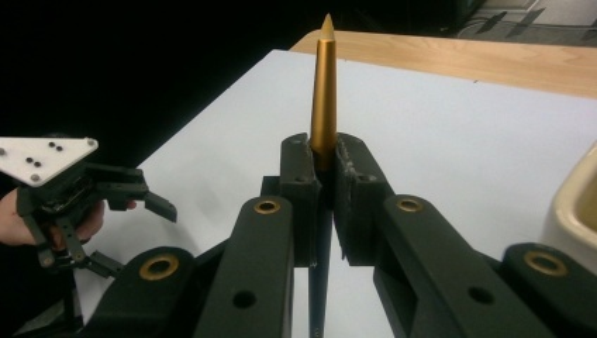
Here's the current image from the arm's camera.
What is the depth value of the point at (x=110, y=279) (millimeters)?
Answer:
Approximately 388 mm.
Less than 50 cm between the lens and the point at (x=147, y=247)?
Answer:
Yep.
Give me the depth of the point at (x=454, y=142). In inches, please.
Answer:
Approximately 11.9 in.
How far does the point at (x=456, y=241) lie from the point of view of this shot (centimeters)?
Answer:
Approximately 6.3 cm.
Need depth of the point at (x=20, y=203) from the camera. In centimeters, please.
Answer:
Approximately 27.5 cm.
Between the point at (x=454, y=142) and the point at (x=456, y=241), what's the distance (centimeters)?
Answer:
Approximately 27.1 cm.
